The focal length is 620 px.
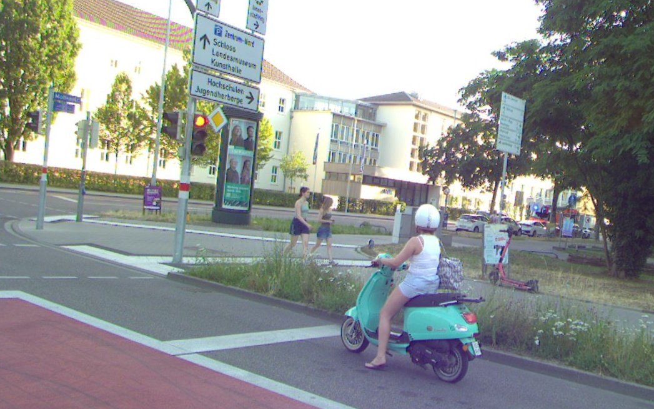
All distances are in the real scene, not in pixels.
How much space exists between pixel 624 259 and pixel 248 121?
48.5ft

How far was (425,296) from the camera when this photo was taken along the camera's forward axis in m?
6.17

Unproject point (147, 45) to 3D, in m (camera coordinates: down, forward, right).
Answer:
(-14.40, 61.39, -16.68)

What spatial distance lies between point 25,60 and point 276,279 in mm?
35400

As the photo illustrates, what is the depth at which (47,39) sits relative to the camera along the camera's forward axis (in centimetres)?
4062

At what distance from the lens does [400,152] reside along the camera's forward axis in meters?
78.5

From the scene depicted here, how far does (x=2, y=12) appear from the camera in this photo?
39441 millimetres

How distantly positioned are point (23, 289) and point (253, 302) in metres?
3.12

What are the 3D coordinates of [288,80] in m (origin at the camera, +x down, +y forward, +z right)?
(-15.05, 79.49, -4.61)

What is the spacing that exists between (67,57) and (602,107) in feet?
116

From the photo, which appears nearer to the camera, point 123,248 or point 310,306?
point 310,306

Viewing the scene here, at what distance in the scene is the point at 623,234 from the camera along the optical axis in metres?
19.1

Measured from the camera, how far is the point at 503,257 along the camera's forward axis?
12.6 m

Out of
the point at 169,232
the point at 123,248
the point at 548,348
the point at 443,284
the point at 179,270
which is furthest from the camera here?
the point at 169,232

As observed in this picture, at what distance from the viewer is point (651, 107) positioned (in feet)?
43.8

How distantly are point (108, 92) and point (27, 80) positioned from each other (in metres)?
19.0

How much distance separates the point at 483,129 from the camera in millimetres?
35395

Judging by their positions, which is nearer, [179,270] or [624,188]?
[179,270]

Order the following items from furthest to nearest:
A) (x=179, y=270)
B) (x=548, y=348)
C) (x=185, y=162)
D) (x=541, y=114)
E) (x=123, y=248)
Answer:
(x=185, y=162) > (x=541, y=114) > (x=123, y=248) > (x=179, y=270) > (x=548, y=348)

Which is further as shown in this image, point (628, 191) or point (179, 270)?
point (628, 191)

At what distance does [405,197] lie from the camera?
2964 inches

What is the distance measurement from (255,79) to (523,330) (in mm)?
8525

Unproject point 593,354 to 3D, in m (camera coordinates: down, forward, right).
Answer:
(1.71, 6.94, 3.15)
